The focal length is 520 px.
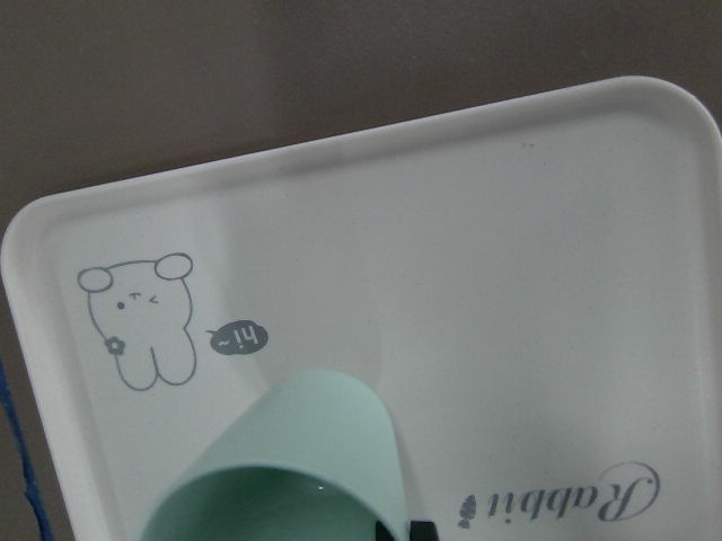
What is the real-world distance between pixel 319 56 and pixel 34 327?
187mm

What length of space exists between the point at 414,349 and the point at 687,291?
0.372 ft

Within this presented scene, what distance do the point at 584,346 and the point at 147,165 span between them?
0.688ft

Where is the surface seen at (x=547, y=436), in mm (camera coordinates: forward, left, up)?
(228, -82, -74)

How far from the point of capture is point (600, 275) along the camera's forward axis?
0.701 ft

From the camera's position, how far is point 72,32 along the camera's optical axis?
234mm

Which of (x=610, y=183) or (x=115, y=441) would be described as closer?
(x=610, y=183)

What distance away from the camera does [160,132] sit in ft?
0.772

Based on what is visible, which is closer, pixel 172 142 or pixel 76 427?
pixel 172 142

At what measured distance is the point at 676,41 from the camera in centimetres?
19.7

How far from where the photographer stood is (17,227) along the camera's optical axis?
24.2 centimetres

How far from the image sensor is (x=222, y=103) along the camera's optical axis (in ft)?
0.749

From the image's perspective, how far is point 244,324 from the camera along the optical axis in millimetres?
242

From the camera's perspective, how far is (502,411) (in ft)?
0.754

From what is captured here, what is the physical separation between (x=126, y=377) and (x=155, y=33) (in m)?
0.162

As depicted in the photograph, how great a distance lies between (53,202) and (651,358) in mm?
273

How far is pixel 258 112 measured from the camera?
0.743ft

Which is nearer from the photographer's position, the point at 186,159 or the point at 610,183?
the point at 610,183

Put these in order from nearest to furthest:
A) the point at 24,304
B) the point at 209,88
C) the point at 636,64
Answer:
the point at 636,64 → the point at 209,88 → the point at 24,304

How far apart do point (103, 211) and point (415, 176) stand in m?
0.145

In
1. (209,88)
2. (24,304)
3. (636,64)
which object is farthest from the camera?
(24,304)

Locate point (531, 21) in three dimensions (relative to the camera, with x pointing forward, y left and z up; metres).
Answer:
(0.204, -0.067, 0.097)

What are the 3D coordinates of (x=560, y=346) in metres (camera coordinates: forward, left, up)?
(0.221, -0.084, -0.033)
